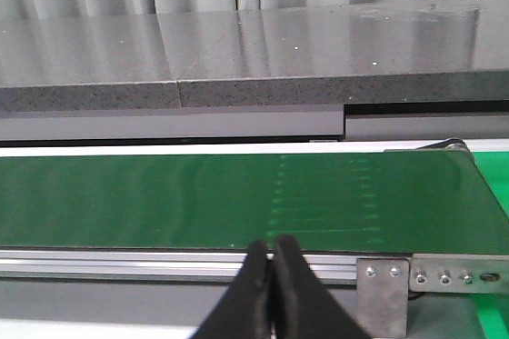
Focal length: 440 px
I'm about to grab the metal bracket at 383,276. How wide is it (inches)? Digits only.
1.3
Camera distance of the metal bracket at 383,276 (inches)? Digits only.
11.5
